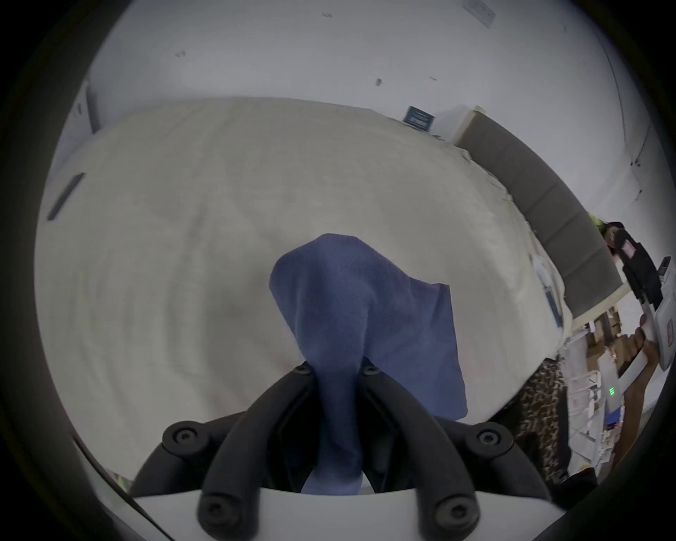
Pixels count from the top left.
What's the length of the vector from the point at (360, 153) to the point at (507, 227)? Use m. A rough figure will do. Digits only.
0.55
The point at (489, 269) — depth? Use m. A rough figure will do. Digits only.
0.36
How far is the point at (491, 389) located from the point at (269, 293)? Use m. A rough figure will do. Digits only.
0.37
what depth is the point at (269, 293) at
Use m. A rough figure will do. Digits only.
0.21
Say how far the point at (265, 319) is from the point at (193, 246). Use m. A rough figure will do. Digits only.
0.13
What's the depth to the point at (193, 246)? Use m. A rough figure will do. Digits only.
0.20
Which is further off, the point at (491, 389) or the point at (507, 227)?
point at (507, 227)
depth check: the point at (360, 153) beyond the point at (265, 319)? Reply YES or NO.
YES.
